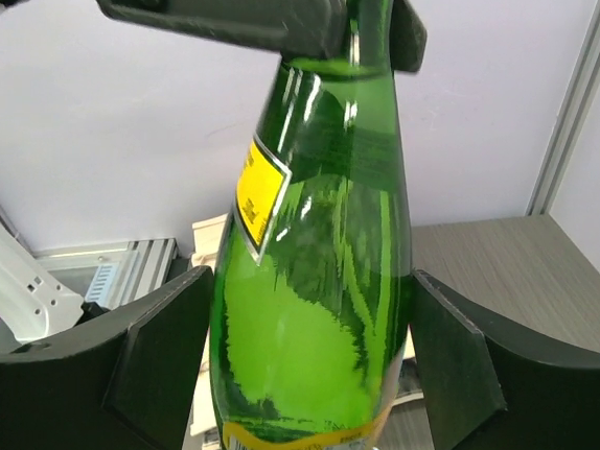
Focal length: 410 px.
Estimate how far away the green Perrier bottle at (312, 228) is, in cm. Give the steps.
Actual span ≈ 5.5 cm
Edges: (228, 221), (409, 237)
Span in the image = √((409 − 228)² + (237 − 221)²) = 182 px
Distance from the camera = focal length × actual span / span in the image = 410 × 5.5 / 182 = 12.4 cm
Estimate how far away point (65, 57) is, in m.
0.57
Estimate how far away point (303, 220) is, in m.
0.11
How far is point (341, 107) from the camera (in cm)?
10.4
